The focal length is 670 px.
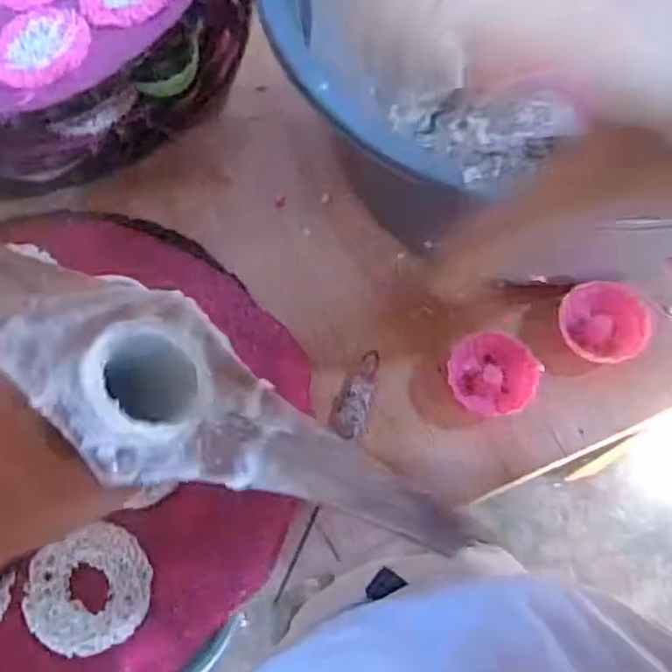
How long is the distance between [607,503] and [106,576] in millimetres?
1116

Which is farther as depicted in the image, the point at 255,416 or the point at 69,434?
the point at 255,416

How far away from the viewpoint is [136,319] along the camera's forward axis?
0.781 feet

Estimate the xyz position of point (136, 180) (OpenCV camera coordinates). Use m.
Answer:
(-0.167, -0.130, 0.563)

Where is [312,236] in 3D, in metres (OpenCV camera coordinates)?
(-0.019, -0.081, 0.549)

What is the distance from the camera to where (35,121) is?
1.636 feet

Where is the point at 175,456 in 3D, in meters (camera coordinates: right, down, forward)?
(-0.055, 0.041, 0.231)

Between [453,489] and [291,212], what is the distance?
25.5 cm

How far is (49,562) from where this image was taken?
44.4cm

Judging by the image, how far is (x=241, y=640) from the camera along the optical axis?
16.94 inches

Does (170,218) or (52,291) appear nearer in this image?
(52,291)

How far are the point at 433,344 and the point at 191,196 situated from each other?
234 millimetres

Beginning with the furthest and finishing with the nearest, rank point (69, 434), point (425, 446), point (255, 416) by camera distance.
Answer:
1. point (425, 446)
2. point (255, 416)
3. point (69, 434)

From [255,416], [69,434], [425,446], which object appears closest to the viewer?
[69,434]

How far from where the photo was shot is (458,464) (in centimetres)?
48.0

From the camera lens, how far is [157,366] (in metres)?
0.24

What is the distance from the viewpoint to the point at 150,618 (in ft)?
1.43

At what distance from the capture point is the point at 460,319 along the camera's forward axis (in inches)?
20.20

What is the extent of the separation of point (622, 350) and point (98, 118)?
433 millimetres

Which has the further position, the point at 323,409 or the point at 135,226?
the point at 135,226

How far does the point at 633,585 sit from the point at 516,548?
9.38 inches

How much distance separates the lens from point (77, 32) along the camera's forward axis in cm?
52.5
